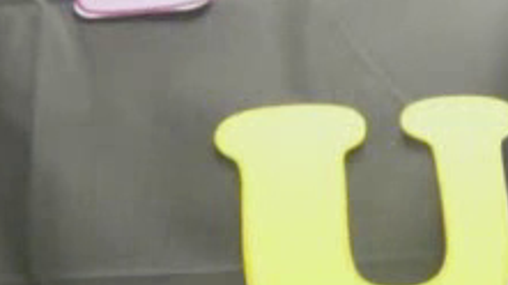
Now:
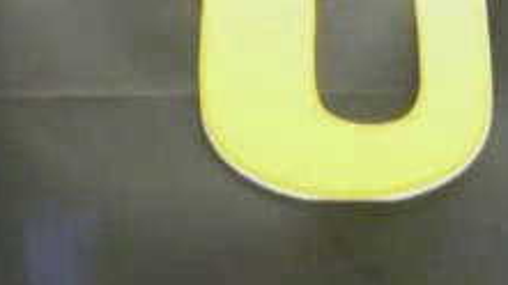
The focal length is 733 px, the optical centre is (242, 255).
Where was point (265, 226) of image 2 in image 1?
out of view
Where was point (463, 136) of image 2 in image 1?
out of view
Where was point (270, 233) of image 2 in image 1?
out of view
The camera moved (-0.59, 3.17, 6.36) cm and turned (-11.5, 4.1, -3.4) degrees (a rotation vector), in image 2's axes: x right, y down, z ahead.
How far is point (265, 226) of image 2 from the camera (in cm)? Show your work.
Match in image 1: out of view, so can't triangulate
Depth ~ 68.6 cm
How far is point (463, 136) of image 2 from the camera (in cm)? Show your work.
Match in image 1: out of view, so can't triangulate
Depth ~ 68.0 cm
